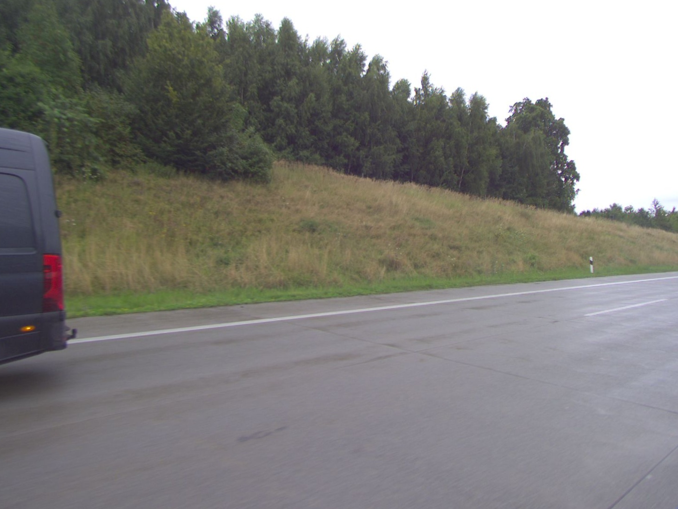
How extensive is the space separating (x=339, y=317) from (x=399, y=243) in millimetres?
14896

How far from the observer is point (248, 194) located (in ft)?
80.2

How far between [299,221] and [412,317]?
14381 mm

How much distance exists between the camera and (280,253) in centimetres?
1930

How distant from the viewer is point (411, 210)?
103 ft

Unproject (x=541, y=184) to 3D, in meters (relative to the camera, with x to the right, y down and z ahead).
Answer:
(28.80, -9.58, 64.96)

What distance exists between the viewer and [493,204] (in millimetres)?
44044

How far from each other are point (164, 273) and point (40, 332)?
34.2 feet

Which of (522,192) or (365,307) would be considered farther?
(522,192)

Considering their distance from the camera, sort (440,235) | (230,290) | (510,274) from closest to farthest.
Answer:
(230,290), (510,274), (440,235)

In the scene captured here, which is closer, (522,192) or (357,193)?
(357,193)

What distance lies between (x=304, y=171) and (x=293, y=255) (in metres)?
15.0

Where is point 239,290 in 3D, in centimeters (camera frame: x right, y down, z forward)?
(-290, 100, 1353)

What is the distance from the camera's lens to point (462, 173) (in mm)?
57400

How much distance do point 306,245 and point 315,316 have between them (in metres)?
10.2

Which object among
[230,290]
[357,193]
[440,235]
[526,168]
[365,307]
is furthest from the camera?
[526,168]

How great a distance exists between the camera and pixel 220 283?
15.8 metres

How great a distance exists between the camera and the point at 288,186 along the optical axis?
27.1 metres

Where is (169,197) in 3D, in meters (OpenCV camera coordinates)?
(-7.45, -2.43, 20.42)

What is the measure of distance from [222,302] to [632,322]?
945 cm

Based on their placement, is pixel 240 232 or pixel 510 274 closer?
pixel 240 232

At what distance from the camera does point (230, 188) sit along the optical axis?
24678 millimetres

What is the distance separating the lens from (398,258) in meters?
22.1
